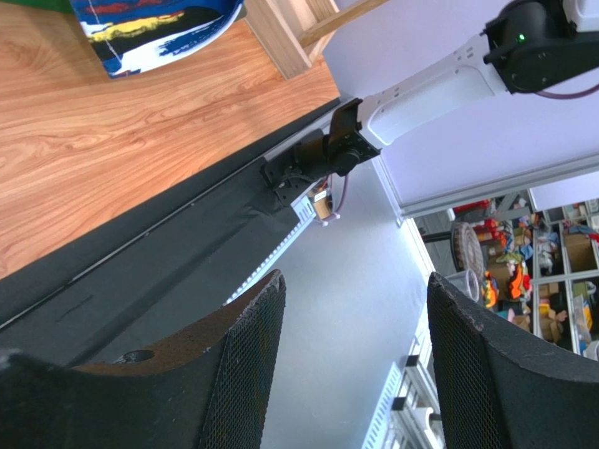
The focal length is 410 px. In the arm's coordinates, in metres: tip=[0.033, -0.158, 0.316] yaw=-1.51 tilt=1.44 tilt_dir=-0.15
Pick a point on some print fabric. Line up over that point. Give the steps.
Print fabric: at (158, 28)
Going straight down, the gripper lands at: (6, 346)
Error right in the image ≈ -0.005 m (measured in the arm's xy plane; from this camera angle, the point appears right of the landing spot)
Error up in the image ≈ 0.279 m
Image right, in the arm's axes = (cos(yaw), sin(yaw)) = (cos(-1.51), sin(-1.51)) = (0.061, -0.998)
Image up, in the arm's axes = (-sin(yaw), cos(yaw)) = (0.998, 0.061)
Move = error right × image right + error up × image up = -0.005 × (0.061, -0.998) + 0.279 × (0.998, 0.061) = (0.278, 0.022) m
New position = tip + move = (0.033, -0.158) + (0.278, 0.022) = (0.311, -0.136) m
Length of the move = √(0.278² + 0.022²) = 0.279 m
Lined up before moving (within 0.02 m)? 0.279 ≥ 0.02, so no
